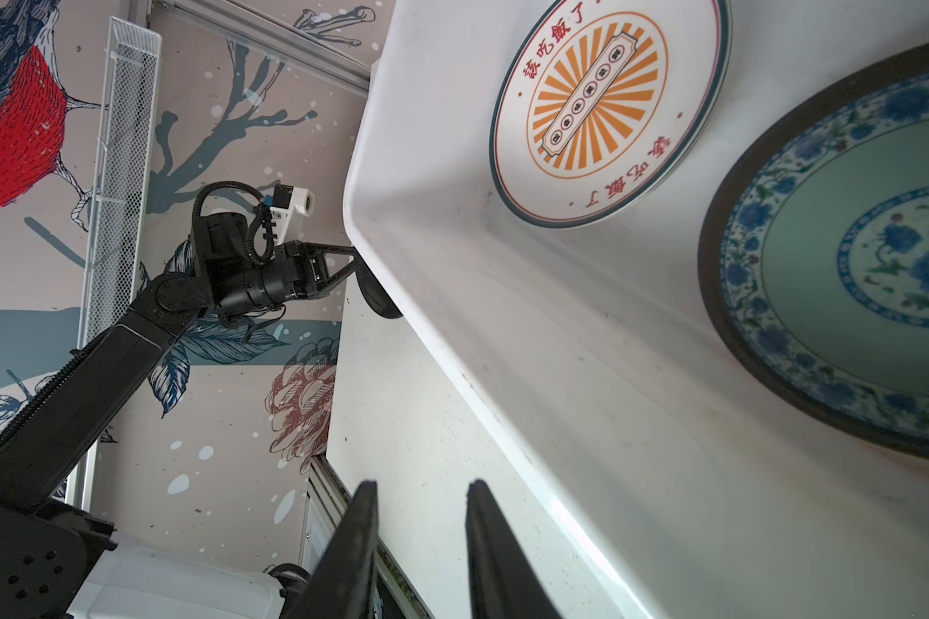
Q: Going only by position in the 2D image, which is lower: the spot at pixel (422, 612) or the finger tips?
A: the spot at pixel (422, 612)
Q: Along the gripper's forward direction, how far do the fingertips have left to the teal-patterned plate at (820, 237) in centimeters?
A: 10.1 centimetres
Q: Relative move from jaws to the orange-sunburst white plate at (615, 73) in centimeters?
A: 14.4 centimetres to the right / 10.0 centimetres up / 23.7 centimetres forward
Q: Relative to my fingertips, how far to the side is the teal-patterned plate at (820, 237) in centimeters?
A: 19.1 centimetres to the right
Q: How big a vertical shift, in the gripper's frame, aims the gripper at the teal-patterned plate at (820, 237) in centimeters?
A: 3.1 centimetres up
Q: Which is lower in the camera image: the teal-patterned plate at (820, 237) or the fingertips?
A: the fingertips
